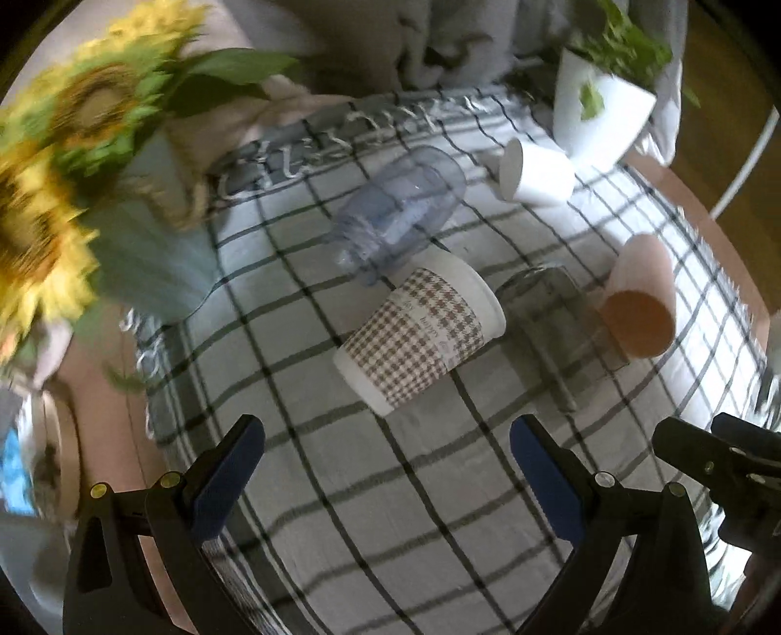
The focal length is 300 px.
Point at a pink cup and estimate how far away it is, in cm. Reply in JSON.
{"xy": [640, 303], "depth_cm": 16.9}
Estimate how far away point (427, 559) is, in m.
0.160
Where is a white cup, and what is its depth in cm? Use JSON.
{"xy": [537, 171], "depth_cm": 22.4}
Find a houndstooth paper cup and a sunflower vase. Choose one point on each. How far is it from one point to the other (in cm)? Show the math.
Houndstooth paper cup: pixel (419, 332), depth ≈ 16.3 cm
Sunflower vase: pixel (142, 243), depth ≈ 14.7 cm
Offset in the image plane ≈ 19.3 cm
Depth offset = 16.3 − 14.7 = 1.6 cm
Total distance = √(offset in the image plane² + depth offset²) = √(19.3² + 1.6²) = 19.4 cm
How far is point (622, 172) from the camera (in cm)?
30.4
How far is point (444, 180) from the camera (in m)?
0.216
